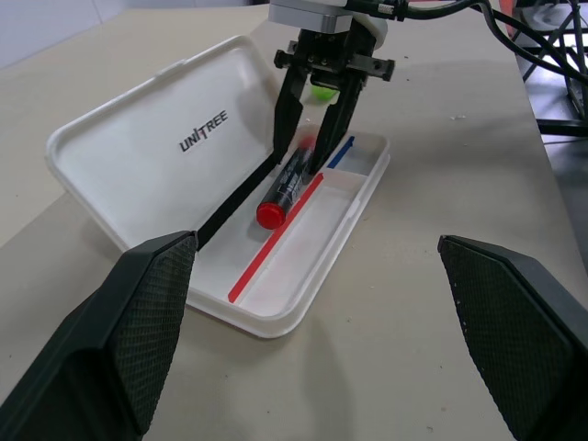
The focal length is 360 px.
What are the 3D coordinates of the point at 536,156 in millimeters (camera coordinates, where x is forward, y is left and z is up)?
(297, -201, 55)

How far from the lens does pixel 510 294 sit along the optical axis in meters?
0.071

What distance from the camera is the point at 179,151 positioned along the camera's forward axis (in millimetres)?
244

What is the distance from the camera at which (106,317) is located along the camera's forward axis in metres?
0.060

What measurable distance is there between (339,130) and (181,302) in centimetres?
20.3

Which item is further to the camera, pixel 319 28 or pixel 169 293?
pixel 319 28

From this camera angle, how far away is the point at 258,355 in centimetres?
18.9

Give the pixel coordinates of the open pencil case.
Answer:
[303,277]

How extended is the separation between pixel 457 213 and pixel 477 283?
7.16 inches

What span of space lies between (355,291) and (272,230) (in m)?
0.077

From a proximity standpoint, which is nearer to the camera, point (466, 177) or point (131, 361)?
point (131, 361)

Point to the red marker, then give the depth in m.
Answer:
(287, 182), 0.270 m

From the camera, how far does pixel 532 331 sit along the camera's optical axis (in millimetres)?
65

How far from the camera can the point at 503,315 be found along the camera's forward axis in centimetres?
7.3

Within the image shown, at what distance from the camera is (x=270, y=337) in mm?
193

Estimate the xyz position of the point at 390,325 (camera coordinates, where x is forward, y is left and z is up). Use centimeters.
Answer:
(19.5, -5.3, -5.5)

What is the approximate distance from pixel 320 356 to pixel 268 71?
231 millimetres

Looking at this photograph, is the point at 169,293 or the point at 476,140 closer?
the point at 169,293

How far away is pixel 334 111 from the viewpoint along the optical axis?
0.262m
